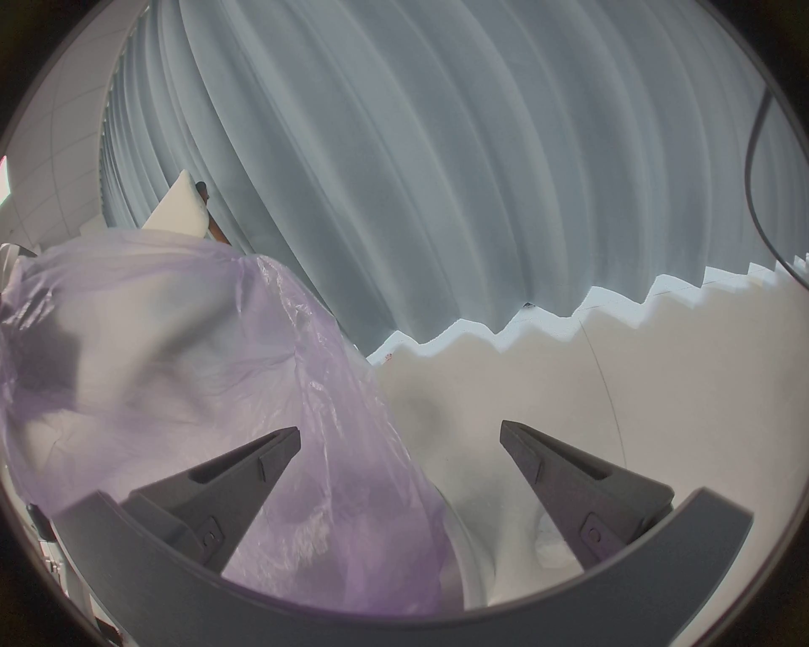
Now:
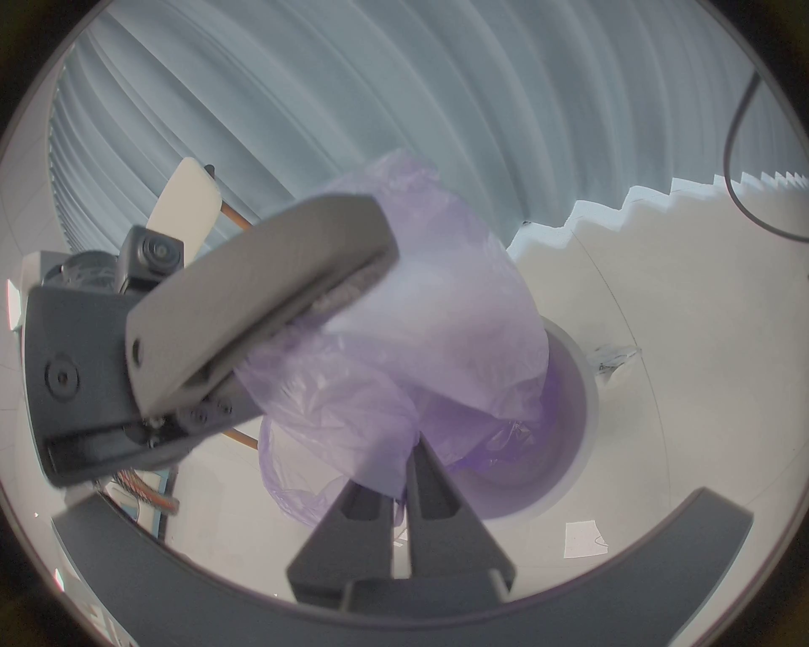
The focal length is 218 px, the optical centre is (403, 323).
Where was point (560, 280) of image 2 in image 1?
[552, 387]
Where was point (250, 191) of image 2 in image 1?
[246, 216]
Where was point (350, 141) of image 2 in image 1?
[340, 185]
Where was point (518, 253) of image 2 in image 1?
[512, 340]
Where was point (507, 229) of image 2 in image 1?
[503, 309]
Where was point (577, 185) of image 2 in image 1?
[595, 267]
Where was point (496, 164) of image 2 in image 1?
[500, 233]
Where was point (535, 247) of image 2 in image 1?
[534, 336]
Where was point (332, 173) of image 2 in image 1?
[326, 215]
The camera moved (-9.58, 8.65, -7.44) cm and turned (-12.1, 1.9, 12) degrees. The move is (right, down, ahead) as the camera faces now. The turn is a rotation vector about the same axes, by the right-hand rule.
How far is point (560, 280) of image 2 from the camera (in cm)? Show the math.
Match in image 1: (552, 387)
Lens distortion: too large to triangulate
Depth ~ 44.9 cm
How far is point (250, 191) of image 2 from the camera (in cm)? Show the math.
Match in image 1: (246, 216)
Lens distortion: too large to triangulate
Depth ~ 53.8 cm
